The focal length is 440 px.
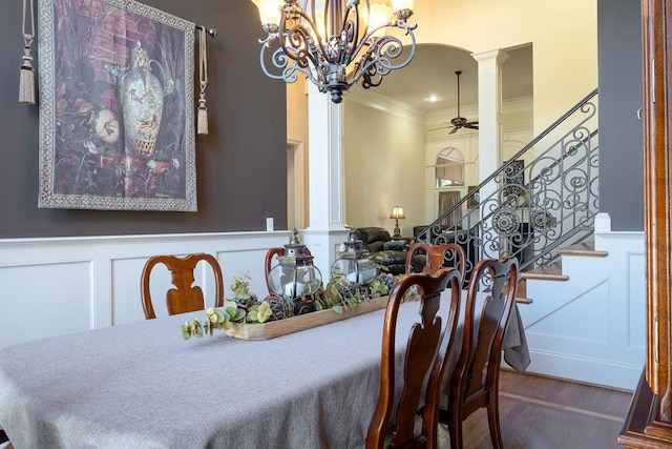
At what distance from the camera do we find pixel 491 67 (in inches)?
224

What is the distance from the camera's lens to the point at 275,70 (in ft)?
12.8

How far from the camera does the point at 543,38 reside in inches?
217

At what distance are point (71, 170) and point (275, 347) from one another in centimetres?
185

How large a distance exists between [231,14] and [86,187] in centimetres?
182

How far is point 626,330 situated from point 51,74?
379cm

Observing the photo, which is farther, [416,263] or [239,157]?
[416,263]

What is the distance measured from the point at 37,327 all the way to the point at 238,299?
1.59 meters

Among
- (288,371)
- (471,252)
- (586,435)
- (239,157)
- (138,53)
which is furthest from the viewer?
(471,252)

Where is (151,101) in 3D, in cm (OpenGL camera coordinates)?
(-120, 80, -287)

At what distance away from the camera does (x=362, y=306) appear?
1.88 meters

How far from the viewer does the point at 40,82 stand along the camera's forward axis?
2.38m

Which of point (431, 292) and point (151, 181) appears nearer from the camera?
point (431, 292)

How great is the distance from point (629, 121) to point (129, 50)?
10.7ft

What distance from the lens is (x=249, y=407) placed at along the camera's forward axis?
0.92 metres

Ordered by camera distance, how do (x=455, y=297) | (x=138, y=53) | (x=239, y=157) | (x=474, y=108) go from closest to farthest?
1. (x=455, y=297)
2. (x=138, y=53)
3. (x=239, y=157)
4. (x=474, y=108)

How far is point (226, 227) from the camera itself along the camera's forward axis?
11.2 feet

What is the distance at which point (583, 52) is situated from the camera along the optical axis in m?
5.47

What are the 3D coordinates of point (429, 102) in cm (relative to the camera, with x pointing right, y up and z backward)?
(214, 277, -1005)

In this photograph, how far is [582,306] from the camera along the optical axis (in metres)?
3.07

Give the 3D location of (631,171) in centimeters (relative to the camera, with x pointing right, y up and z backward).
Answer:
(194, 34, -290)

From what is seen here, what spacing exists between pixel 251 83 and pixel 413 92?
6213 millimetres

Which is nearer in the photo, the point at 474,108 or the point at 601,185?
the point at 601,185
